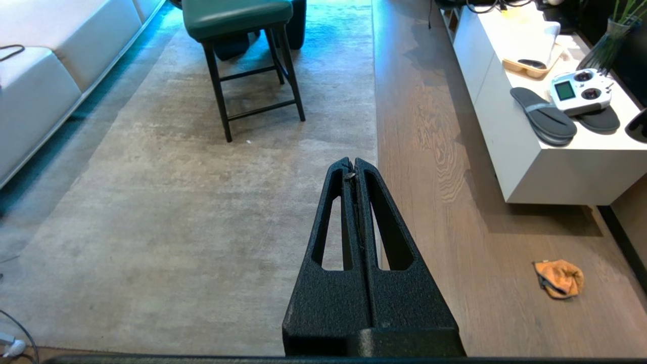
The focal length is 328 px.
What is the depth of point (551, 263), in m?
1.187
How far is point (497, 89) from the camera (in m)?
1.349
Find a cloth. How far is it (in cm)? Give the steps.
Position in the image: (559, 278)
Opposite edges: (558, 260), (560, 299)
Size in the image = √((560 - 558)² + (299 - 260)²) = 39 px
Real size ≈ 13.7 cm
Distance = focal length × real size / size in the image = 328 × 13.7 / 39 = 115.2 cm
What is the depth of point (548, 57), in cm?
122.7
